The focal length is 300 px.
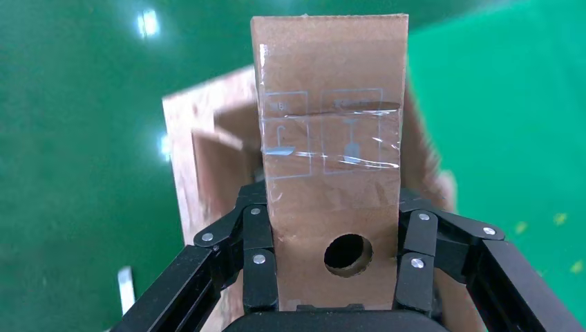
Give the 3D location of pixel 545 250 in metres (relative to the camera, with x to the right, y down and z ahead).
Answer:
(0.416, 0.134, 0.492)

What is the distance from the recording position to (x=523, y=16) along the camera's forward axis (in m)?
0.515

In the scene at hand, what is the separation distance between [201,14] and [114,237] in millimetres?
493

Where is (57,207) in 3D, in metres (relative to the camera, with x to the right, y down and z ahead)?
(-0.504, 0.081, 0.634)

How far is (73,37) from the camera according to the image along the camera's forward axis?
2.139ft

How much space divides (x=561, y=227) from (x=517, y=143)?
6.00 inches

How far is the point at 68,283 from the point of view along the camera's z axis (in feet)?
2.041

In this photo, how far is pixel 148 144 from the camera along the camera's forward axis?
0.612 metres

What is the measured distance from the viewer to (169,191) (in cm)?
60.0

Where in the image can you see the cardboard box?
[332, 173]

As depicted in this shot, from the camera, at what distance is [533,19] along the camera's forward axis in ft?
1.680

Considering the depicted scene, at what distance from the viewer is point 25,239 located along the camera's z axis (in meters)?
0.643

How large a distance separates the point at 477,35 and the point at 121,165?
72.5 cm

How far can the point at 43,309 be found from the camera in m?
0.629

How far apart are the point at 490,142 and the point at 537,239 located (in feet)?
0.584
